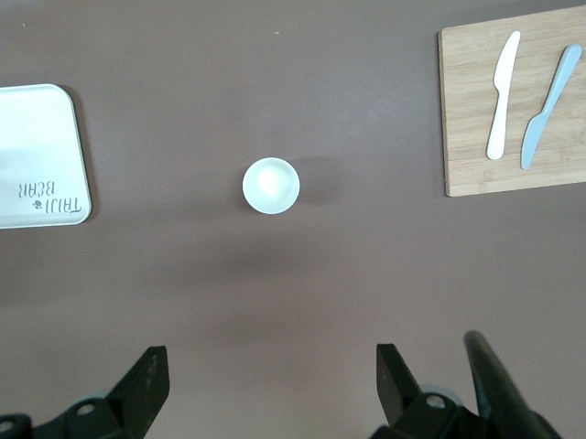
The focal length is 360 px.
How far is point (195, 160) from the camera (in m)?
0.556
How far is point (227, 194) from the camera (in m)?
0.564
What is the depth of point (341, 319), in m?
0.595
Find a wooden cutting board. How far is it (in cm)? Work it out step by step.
Pixel: (471, 48)
Opposite edges: (511, 18), (520, 189)
Size in the image = √((520 − 511)² + (189 − 18)²) = 171 px
True size ≈ 23.8 cm
Distance from the camera = focal length × true size ÷ size in the image = 360 × 23.8 ÷ 171 = 50.1 cm
